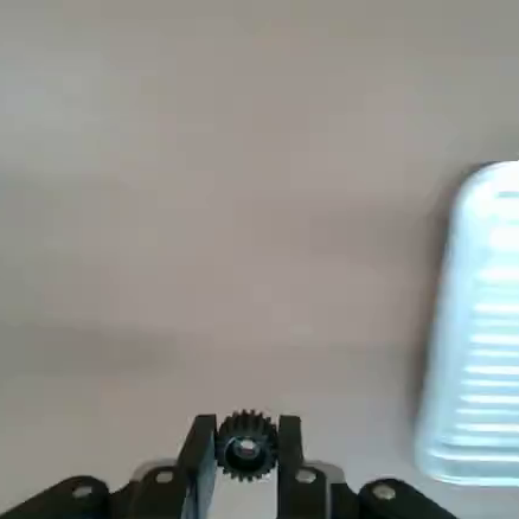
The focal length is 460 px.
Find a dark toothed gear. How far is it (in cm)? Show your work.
Location: (245, 441)
Endpoints: (246, 411), (246, 480)
Size in pixels = 480 − 411 = 69 px
Real size ≈ 2.2 cm
Distance = focal length × real size / size in pixels = 460 × 2.2 / 69 = 14.7 cm
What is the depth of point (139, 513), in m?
0.09
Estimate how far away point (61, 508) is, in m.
0.10
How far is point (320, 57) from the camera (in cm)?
23.6
